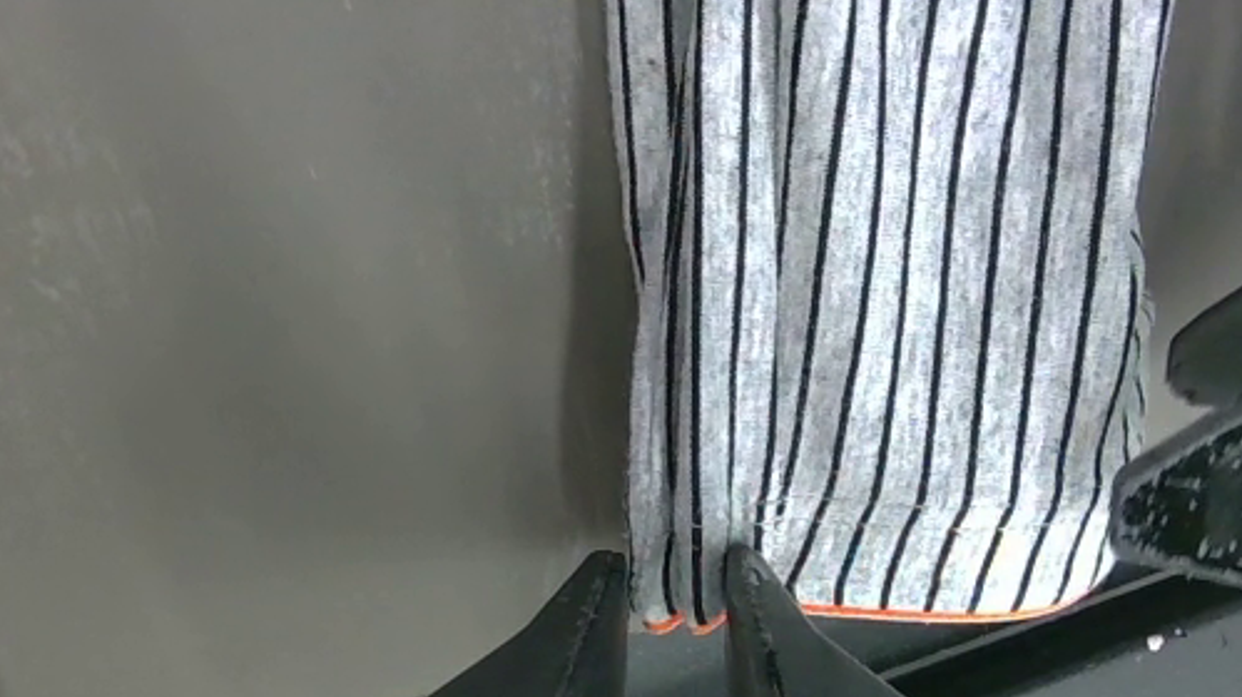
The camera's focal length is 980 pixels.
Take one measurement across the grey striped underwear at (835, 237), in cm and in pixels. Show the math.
Physical size ≈ 7.2 cm
Edges: (628, 237), (1138, 237)
Apparent size = 1138 - 628 = 510 px
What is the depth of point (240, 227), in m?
0.126
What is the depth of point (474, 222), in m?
0.136
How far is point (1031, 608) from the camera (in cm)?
14.6
